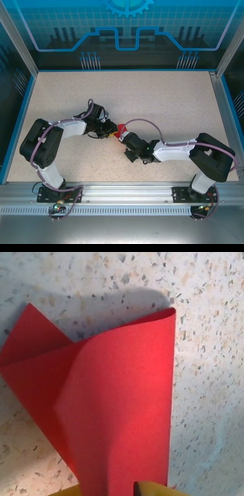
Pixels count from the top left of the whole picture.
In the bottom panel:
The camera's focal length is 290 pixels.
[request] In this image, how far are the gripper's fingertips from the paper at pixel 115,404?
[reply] around 1.4 in
